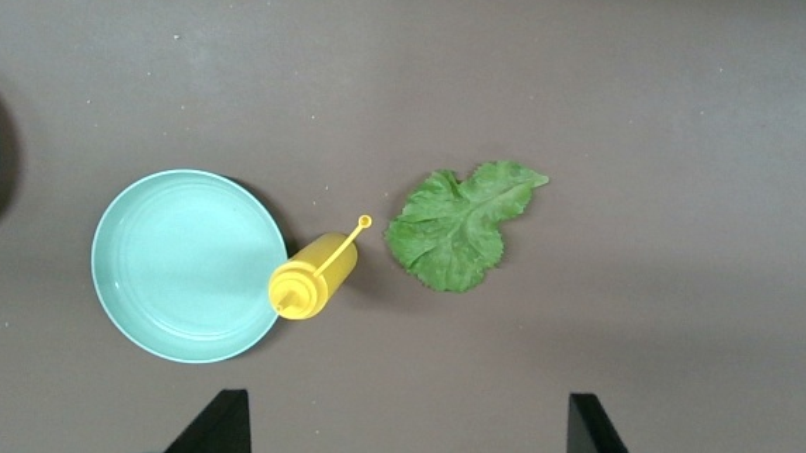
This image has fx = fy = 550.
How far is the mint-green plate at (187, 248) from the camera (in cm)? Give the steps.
Real size ≈ 19.6 cm
Edges: (171, 358), (202, 172)
Size in the image = √((202 - 171)² + (358 - 172)²) = 189 px
Depth = focal length × real size / size in the image = 550 × 19.6 / 189 = 57.0 cm
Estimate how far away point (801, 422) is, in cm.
58.5
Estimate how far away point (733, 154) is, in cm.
55.2
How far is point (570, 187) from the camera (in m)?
0.556
